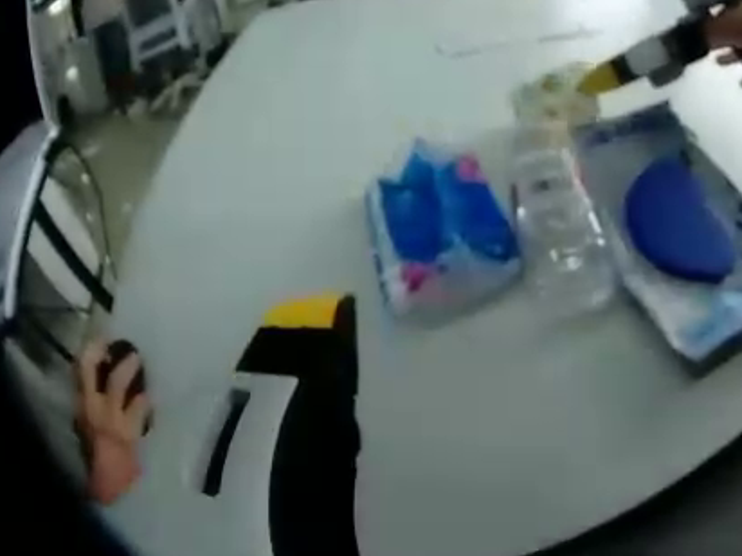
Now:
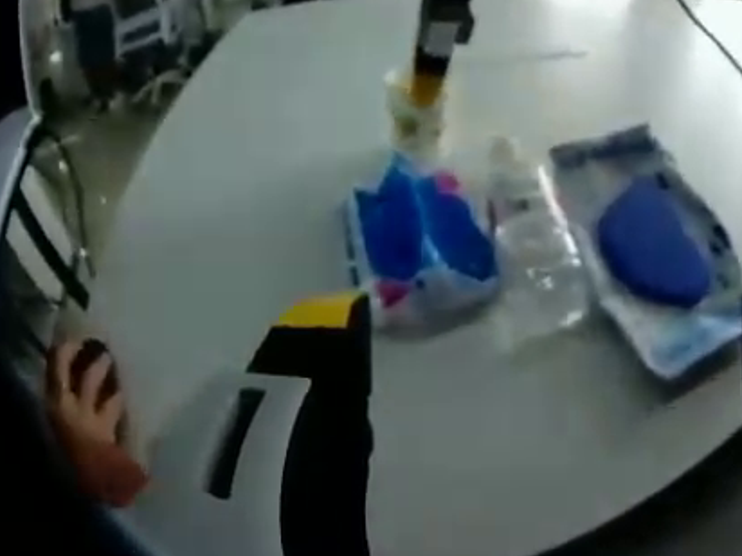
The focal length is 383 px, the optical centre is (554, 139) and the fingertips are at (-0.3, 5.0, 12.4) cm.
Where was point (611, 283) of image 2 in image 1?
[635, 262]
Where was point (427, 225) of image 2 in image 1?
[449, 210]
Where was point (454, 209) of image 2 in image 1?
[476, 193]
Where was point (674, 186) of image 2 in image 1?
[697, 162]
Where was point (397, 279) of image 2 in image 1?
[420, 264]
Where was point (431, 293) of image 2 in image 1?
[453, 277]
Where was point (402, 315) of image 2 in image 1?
[425, 300]
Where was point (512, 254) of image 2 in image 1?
[534, 235]
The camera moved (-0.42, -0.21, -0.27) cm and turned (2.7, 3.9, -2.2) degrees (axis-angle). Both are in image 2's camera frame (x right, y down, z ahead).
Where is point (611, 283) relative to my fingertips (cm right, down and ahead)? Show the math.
Match in image 1: (635, 262)
Lens distortion: small
Corrected for the turn = (635, 262) rotated by (-2.7, -3.9, 2.2) degrees = (604, 283)
Parallax in x = 604 − 611 = -7 px, too small to triangulate
Depth ≈ 25.2 cm
Right of the camera ≈ 4.0 cm
Down from the camera ≈ 10.1 cm
Offset = (right, down, depth) − fingertips = (4.0, 10.1, 25.2) − (-0.3, 5.0, 12.4) = (4.3, 5.1, 12.8) cm
Between the fingers? no
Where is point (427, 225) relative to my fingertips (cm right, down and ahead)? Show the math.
Match in image 1: (449, 210)
Lens distortion: too large to triangulate
Depth ≈ 24.2 cm
Right of the camera ≈ -8.5 cm
Down from the camera ≈ 5.8 cm
Offset = (right, down, depth) − fingertips = (-8.5, 5.8, 24.2) − (-0.3, 5.0, 12.4) = (-8.2, 0.8, 11.8) cm
Between the fingers? no
